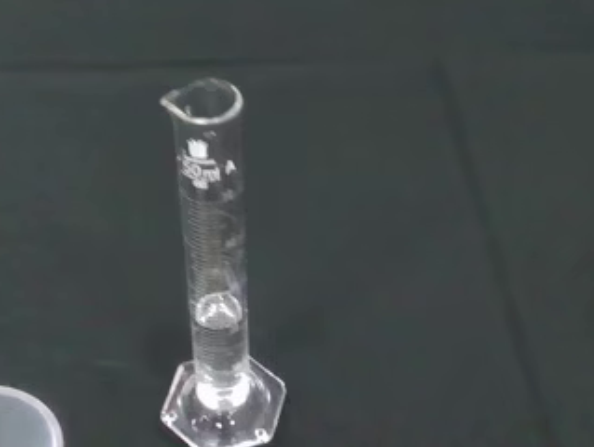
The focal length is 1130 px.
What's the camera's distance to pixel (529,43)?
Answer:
0.788 m.
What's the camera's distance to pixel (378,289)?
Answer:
0.627 m.
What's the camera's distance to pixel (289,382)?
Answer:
0.583 m.
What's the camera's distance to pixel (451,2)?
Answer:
0.824 m.
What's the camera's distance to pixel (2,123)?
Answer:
0.725 m.
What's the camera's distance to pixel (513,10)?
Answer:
0.817 m.
